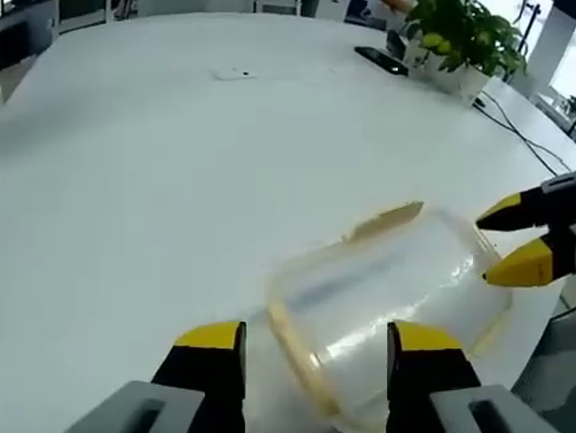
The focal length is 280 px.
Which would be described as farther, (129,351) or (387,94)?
(387,94)

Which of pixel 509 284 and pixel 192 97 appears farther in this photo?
pixel 192 97

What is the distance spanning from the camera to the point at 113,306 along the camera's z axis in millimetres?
179

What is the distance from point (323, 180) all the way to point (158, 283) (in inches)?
7.85

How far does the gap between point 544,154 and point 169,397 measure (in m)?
0.983

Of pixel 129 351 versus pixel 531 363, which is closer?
pixel 129 351

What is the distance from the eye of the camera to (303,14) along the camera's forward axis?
8.816ft

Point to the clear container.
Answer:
[383,310]

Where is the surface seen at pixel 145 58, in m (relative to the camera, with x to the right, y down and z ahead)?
(-0.297, -0.305, 0.452)

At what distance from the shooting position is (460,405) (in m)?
0.047

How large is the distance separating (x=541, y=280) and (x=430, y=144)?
0.354 metres

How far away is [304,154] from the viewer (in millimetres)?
331

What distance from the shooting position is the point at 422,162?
0.375 metres

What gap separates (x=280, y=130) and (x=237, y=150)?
72 millimetres

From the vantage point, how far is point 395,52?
29.34 inches

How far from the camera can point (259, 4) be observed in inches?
94.13

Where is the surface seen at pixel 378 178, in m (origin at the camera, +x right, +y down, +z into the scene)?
(0.109, -0.045, 0.328)

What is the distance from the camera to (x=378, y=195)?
1.017ft
